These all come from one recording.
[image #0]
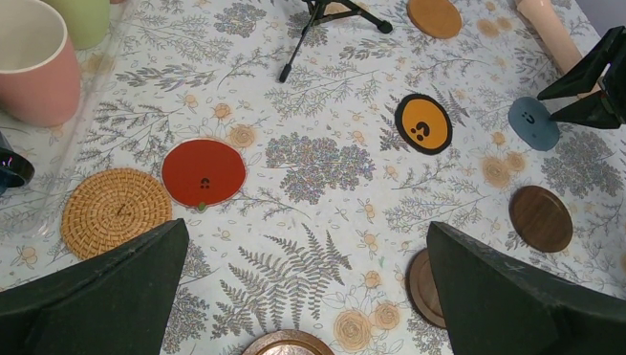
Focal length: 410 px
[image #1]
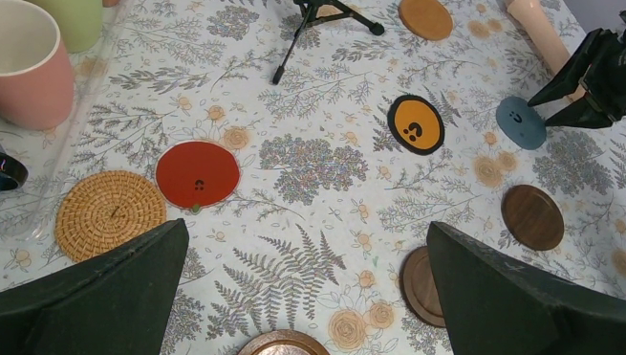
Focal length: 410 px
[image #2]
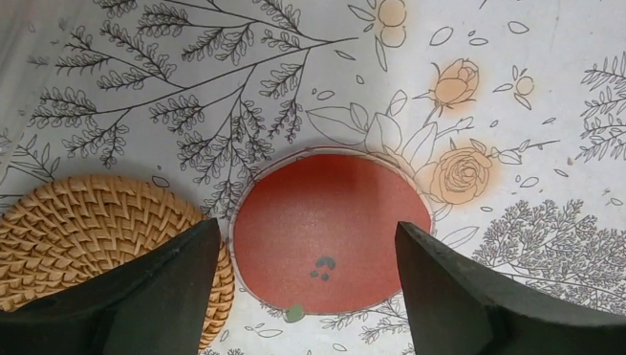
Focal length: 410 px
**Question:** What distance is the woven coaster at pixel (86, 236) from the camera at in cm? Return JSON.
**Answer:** {"answer_cm": 15.7}

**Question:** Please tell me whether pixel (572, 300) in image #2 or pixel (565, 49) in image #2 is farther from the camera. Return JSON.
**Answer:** {"answer": "pixel (572, 300) in image #2"}

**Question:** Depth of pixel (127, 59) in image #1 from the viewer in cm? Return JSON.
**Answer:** {"answer_cm": 47.3}

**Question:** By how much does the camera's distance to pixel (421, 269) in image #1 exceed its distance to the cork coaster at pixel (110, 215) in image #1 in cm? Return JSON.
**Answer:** {"answer_cm": 6.3}

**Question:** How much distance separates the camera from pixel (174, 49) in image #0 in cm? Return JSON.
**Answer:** {"answer_cm": 49.0}

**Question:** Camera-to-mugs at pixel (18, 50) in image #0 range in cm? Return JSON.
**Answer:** {"answer_cm": 38.2}

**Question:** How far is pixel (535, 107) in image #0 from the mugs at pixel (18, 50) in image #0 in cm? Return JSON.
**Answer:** {"answer_cm": 65.4}

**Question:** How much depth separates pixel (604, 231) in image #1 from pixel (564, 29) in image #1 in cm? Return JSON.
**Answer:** {"answer_cm": 17.6}

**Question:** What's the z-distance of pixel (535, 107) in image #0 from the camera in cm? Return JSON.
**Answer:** {"answer_cm": 61.4}

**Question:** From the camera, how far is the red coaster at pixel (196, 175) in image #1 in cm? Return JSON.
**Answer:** {"answer_cm": 43.6}

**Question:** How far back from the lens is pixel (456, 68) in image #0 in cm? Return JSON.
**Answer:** {"answer_cm": 60.5}

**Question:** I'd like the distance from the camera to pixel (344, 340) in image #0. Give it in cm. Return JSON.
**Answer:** {"answer_cm": 40.4}

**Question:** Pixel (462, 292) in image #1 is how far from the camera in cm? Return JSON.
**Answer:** {"answer_cm": 11.5}

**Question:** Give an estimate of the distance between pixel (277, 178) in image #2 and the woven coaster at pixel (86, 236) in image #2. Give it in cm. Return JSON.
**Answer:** {"answer_cm": 7.7}

